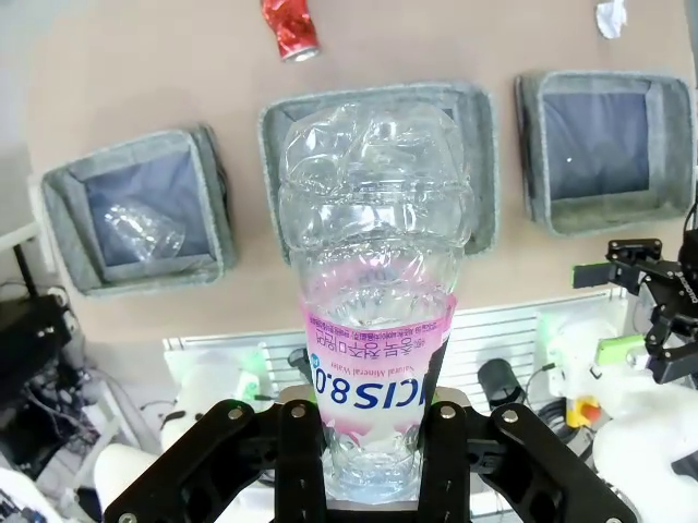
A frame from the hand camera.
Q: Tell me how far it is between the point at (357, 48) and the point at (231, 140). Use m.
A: 0.217 m
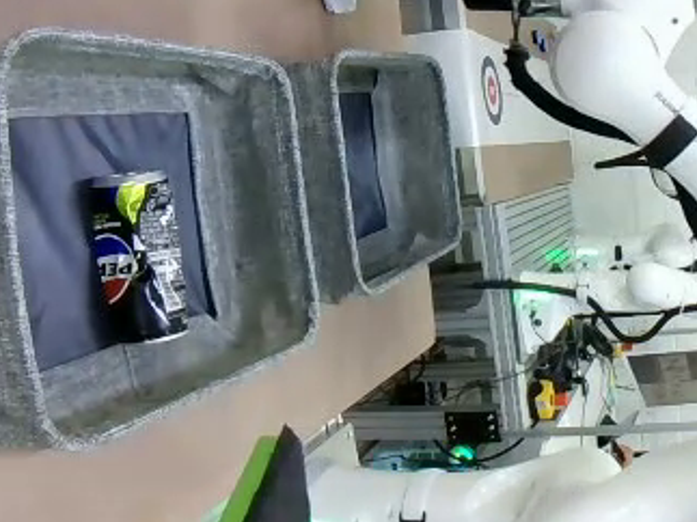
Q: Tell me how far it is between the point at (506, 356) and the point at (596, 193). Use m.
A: 1.187 m
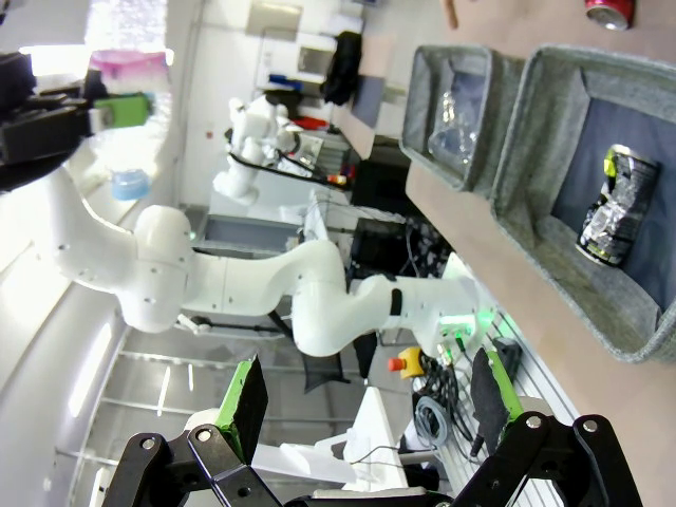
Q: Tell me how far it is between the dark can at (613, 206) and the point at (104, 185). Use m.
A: 3.123 m
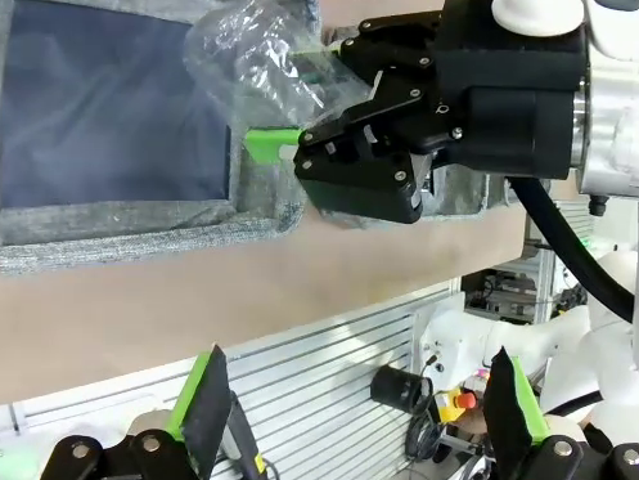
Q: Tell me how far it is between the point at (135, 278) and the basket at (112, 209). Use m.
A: 0.065 m
